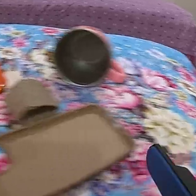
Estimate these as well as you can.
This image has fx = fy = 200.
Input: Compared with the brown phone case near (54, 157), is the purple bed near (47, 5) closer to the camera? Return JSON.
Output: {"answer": false}
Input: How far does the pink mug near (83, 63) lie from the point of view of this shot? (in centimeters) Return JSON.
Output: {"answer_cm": 29}
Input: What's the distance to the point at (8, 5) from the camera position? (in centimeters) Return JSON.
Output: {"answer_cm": 85}
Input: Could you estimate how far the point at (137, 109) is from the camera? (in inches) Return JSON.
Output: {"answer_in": 9}
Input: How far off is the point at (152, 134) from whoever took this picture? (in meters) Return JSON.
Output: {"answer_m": 0.21}
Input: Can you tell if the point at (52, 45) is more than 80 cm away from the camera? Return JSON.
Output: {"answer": false}
